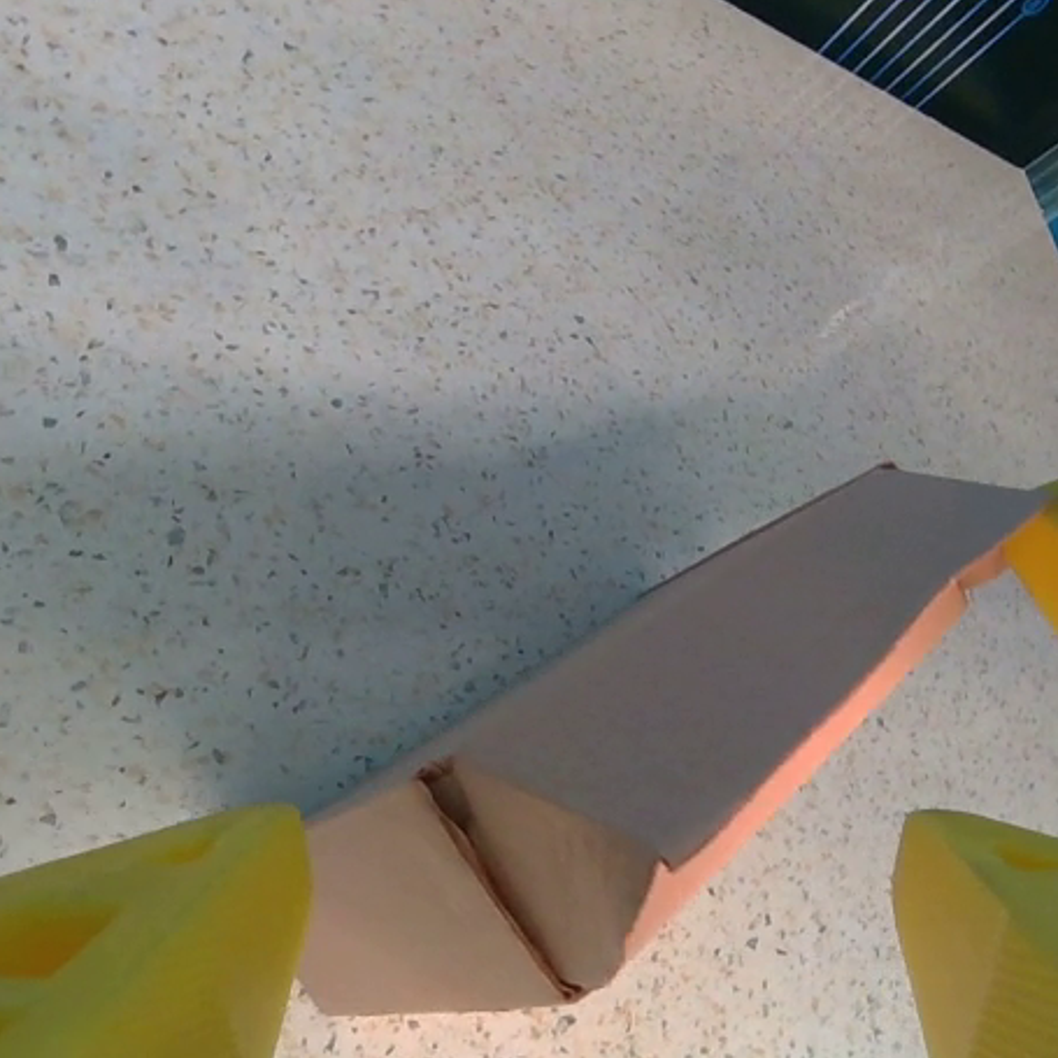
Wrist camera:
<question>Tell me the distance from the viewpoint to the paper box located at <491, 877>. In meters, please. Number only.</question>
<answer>0.140</answer>
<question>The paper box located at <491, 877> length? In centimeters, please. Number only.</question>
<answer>17.7</answer>
